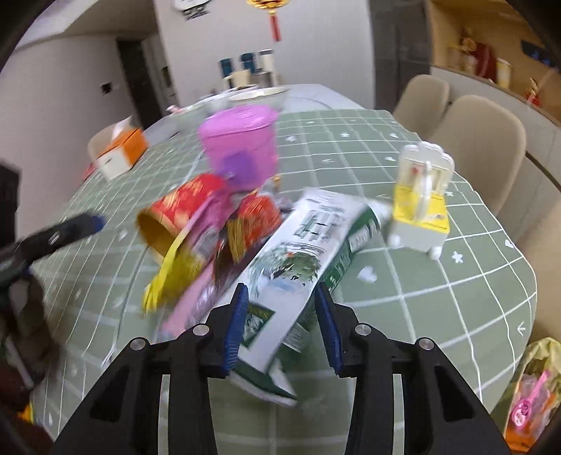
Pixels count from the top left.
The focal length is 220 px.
[request] I'd like to know the distance between point (309,360) and point (464,264). Give it in cm.
[reply] ~17 cm
[request] Tell me how far into the scene the green-and-white wrapper seen at (298,259) sits, measured from the camera. Give it in cm.
[reply] ~12 cm
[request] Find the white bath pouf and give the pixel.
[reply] I don't see any white bath pouf in this image.
[request] Determine whether point (196,360) is positioned at a distance of less than 3.9 cm from the camera. Yes or no?
[reply] no
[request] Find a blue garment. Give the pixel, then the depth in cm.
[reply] I can't see the blue garment here.
